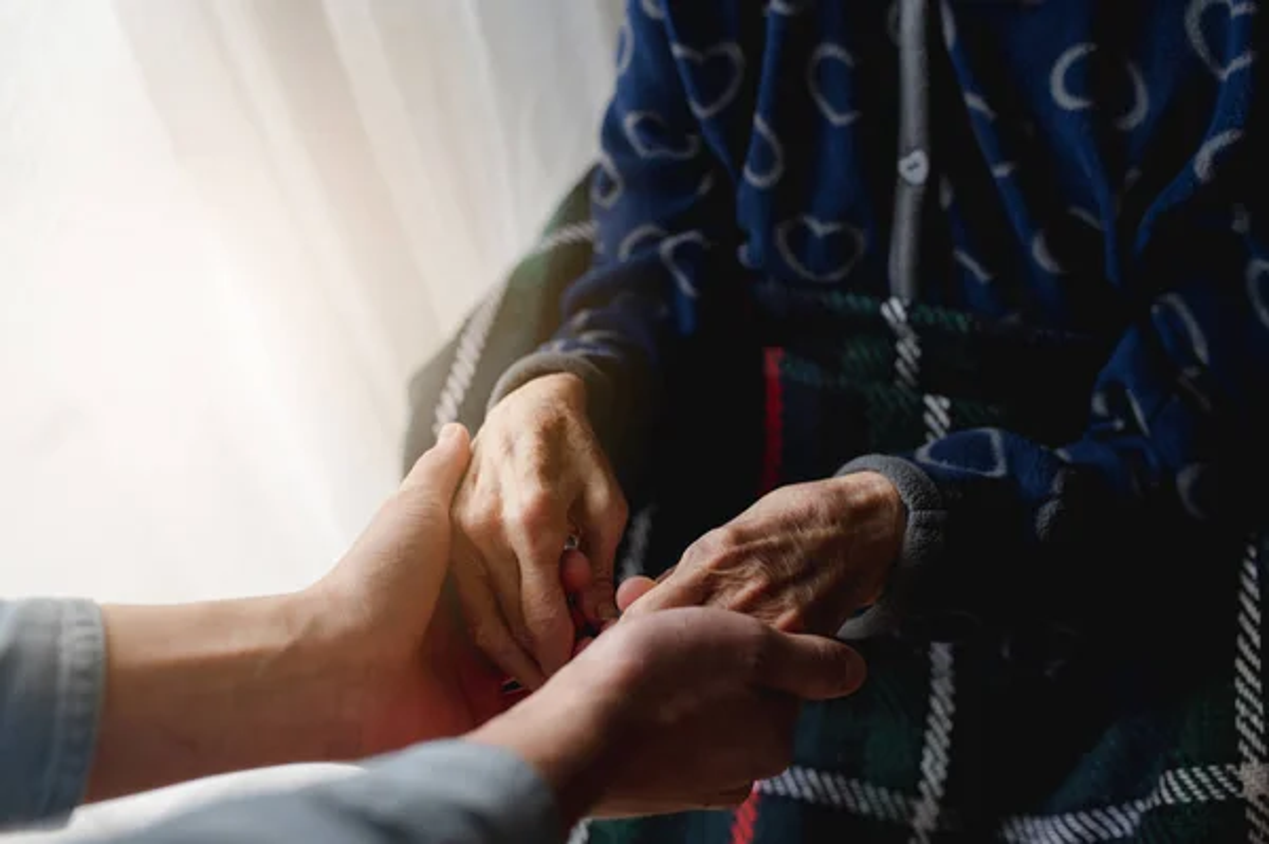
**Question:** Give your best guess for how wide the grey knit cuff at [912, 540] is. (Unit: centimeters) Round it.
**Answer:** 9

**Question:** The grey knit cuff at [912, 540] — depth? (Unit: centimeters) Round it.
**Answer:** 87

